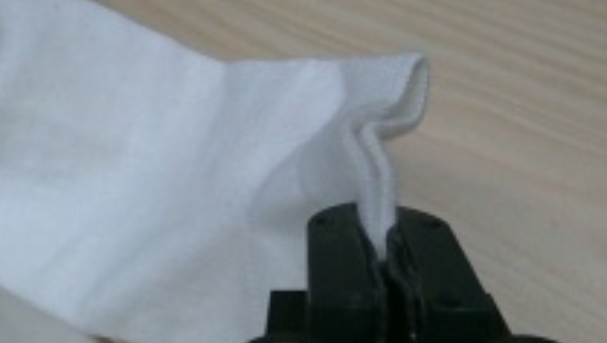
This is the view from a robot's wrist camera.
Operator: How far does the camera sit from the surface at [42, 280] in metres?
Robot: About 0.173 metres from the camera.
Operator: How far does the camera sit from the surface at [132, 126] in metres?
Robot: About 0.182 metres from the camera.
Operator: How far does the camera sit from the surface at [85, 155] in metres?
Robot: About 0.181 metres from the camera.
Operator: How far does the camera sit from the surface at [498, 239] in metres?
Robot: About 0.185 metres from the camera.
Operator: How far does the camera sit from the surface at [152, 196] in metres?
Robot: About 0.171 metres from the camera.
Operator: How far does the camera sit from the surface at [71, 30] in metres?
Robot: About 0.184 metres from the camera.
Operator: Guess how far the surface at [547, 158] is from the lens. Measure in metres.
Robot: Its depth is about 0.198 metres.
Operator: How far is the surface at [42, 280] from the surface at [71, 30] in metres?
Robot: approx 0.071 metres
